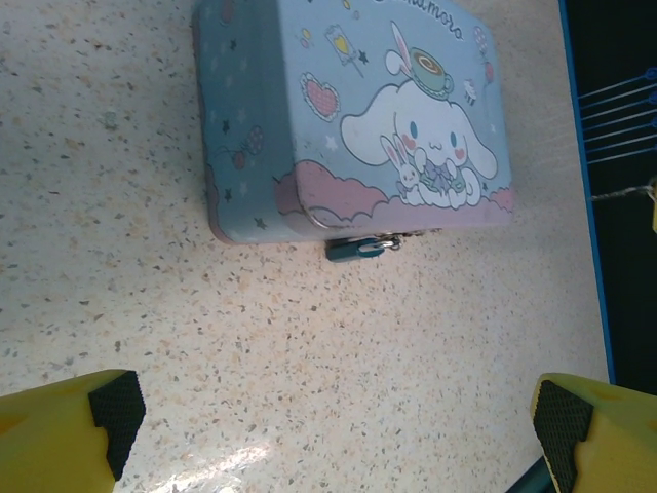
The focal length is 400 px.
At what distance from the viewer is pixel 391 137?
17.5 cm

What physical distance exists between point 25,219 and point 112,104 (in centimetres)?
6.0

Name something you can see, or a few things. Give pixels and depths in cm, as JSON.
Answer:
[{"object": "padlock", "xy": [354, 248], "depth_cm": 22.8}]

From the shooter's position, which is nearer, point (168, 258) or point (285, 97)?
point (285, 97)

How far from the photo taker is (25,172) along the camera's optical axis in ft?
0.484

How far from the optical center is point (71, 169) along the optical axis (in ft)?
0.516

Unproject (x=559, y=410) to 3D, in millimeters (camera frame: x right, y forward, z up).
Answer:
(49, 83, -35)

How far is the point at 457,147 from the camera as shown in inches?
8.34

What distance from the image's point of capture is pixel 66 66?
160mm

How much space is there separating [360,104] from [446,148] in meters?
0.063

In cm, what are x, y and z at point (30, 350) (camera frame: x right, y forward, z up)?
(-10.8, 14.3, -3.8)

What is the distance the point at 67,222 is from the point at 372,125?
5.02 inches

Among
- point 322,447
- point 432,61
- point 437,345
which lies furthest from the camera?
point 437,345

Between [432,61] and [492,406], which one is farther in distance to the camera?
[492,406]

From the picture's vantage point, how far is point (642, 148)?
0.601 meters

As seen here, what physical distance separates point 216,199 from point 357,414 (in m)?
0.155

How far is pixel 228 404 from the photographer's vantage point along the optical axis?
0.191 metres

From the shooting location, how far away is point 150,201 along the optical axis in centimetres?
17.7
